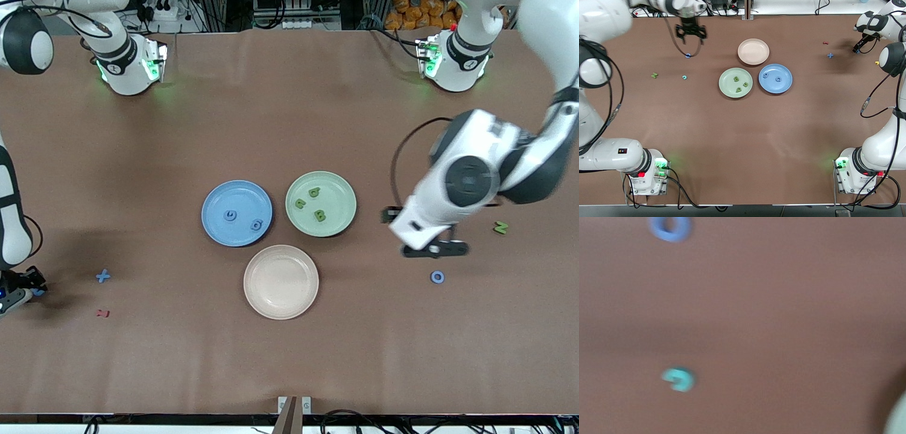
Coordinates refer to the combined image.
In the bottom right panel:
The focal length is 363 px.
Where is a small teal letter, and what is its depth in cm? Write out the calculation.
Position in the image: (679, 379)
Endpoints: (669, 368), (690, 388)
Span in pixels = √((690 - 669)² + (388 - 368)²) = 29 px
Physical span ≈ 3.1 cm
Depth = focal length · physical span / span in pixels = 363 · 3.1 / 29 = 38.8 cm
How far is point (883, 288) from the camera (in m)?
0.338
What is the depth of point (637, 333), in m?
0.374
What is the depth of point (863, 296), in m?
0.342
